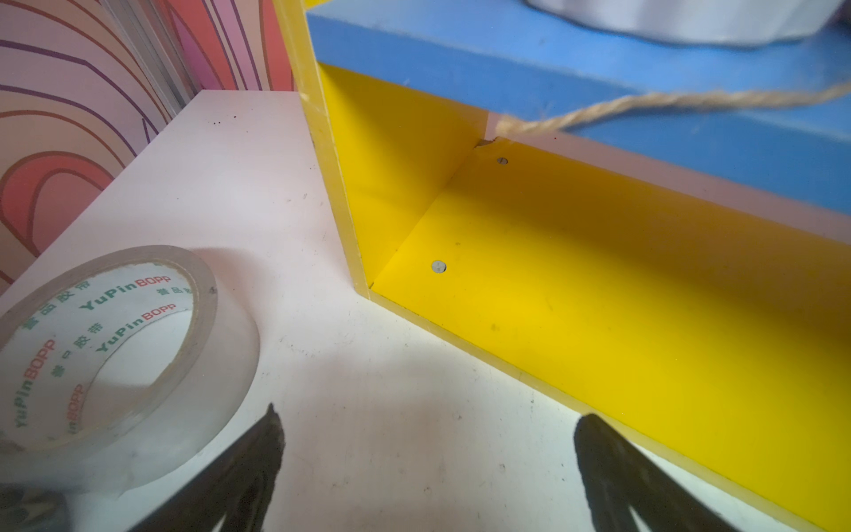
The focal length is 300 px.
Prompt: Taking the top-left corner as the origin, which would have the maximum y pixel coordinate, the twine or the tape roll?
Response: the tape roll

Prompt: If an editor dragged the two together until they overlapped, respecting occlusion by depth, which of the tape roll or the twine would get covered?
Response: the tape roll

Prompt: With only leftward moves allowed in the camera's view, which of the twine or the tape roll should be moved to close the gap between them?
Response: the twine

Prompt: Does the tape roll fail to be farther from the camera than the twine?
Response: no

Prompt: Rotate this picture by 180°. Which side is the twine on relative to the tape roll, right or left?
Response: left

